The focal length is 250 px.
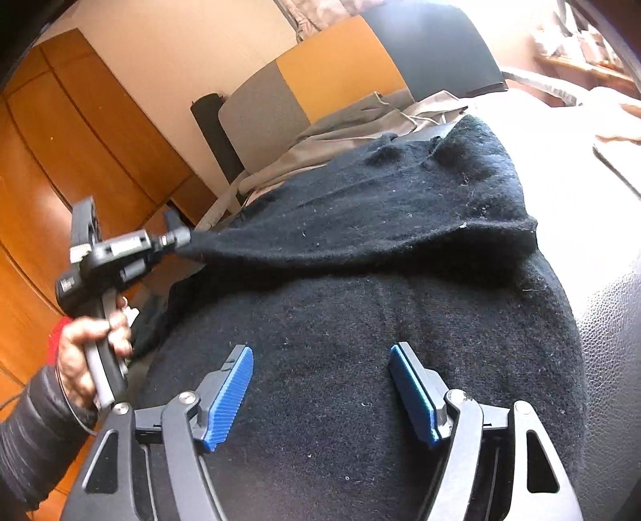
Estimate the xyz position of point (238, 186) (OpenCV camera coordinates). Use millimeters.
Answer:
(-331, -390, 928)

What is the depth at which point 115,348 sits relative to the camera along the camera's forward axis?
0.179m

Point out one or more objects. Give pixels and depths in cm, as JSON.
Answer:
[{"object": "grey garment", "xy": [361, 120], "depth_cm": 63.0}, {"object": "black knitted sweater", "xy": [361, 329], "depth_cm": 13.0}]

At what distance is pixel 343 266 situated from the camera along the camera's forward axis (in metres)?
0.167

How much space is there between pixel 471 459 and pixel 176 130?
1674 millimetres

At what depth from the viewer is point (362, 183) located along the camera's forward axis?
0.746 feet

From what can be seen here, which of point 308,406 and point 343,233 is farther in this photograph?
point 343,233

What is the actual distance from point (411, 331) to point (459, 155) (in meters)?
0.153

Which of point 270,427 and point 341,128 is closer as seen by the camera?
point 270,427

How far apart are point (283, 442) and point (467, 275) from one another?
0.129 m

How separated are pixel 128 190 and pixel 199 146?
0.501 metres

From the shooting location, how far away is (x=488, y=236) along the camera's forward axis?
101mm

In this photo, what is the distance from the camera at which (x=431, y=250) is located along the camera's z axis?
0.430 ft

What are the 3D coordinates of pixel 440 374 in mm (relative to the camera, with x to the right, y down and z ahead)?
(52, 40, 92)

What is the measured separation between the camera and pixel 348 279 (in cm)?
15.9

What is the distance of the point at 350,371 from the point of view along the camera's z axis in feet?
0.381

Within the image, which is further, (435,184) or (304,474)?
(435,184)

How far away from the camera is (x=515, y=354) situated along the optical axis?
7.8 cm
